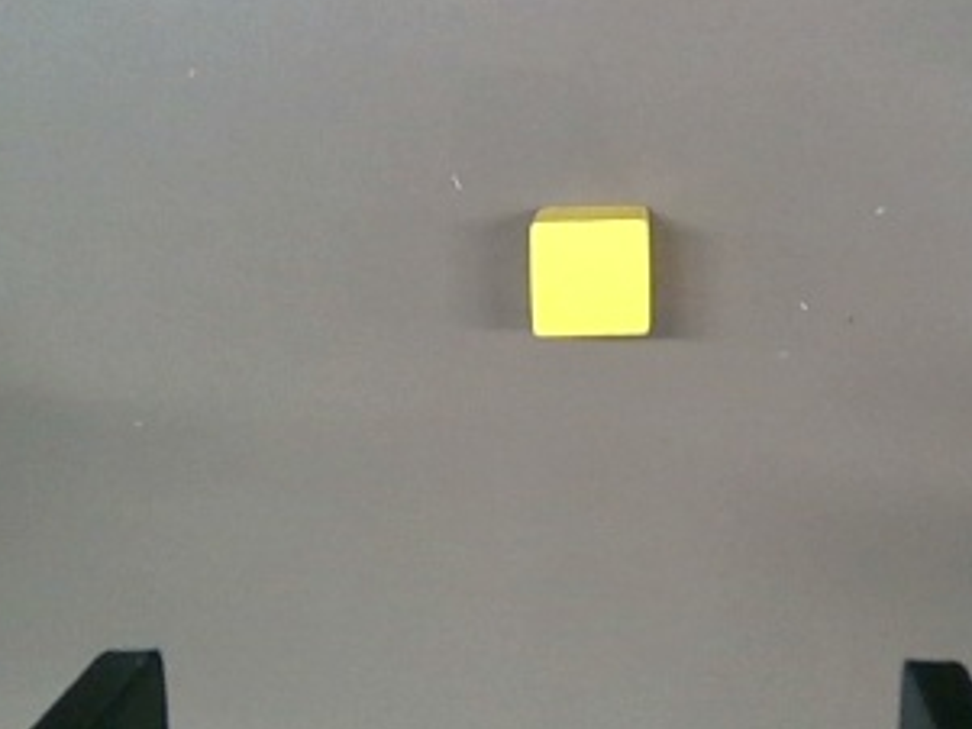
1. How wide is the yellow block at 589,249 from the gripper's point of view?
around 5.0 cm
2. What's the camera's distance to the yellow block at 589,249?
around 52.3 cm
